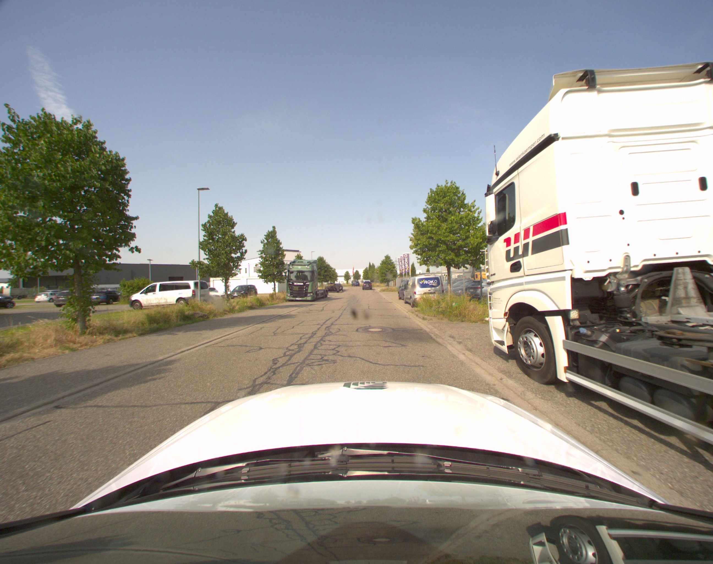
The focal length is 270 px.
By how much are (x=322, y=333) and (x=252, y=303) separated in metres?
11.8

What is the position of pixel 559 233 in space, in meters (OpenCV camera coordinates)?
(2.33, -0.54, 3.13)

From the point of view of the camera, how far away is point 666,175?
3200 millimetres

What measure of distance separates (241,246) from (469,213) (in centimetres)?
1219

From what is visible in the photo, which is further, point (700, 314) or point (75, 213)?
point (75, 213)

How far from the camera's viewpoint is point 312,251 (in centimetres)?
5587

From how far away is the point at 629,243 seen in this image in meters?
3.14

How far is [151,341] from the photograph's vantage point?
24.6ft

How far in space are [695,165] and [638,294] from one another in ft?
5.29

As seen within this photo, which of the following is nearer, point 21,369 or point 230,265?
point 21,369

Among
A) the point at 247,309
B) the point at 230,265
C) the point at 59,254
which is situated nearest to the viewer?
the point at 59,254

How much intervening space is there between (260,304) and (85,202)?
12.5 m

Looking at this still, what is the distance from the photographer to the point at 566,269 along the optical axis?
310 cm

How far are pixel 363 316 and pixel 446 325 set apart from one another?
4.29 metres

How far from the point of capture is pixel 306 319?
11606 mm

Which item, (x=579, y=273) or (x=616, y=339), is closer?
(x=616, y=339)

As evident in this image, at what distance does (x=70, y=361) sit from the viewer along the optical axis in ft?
18.4

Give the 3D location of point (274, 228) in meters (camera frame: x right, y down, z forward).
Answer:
(-7.56, -4.38, 23.09)

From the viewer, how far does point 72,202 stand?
7.07 metres

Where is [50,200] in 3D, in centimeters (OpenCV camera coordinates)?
(-766, -195, 658)

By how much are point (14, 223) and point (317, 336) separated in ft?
24.4

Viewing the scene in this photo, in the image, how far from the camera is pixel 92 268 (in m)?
7.03

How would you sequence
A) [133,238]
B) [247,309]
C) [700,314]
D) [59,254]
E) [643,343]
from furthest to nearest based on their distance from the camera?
[247,309], [133,238], [59,254], [700,314], [643,343]
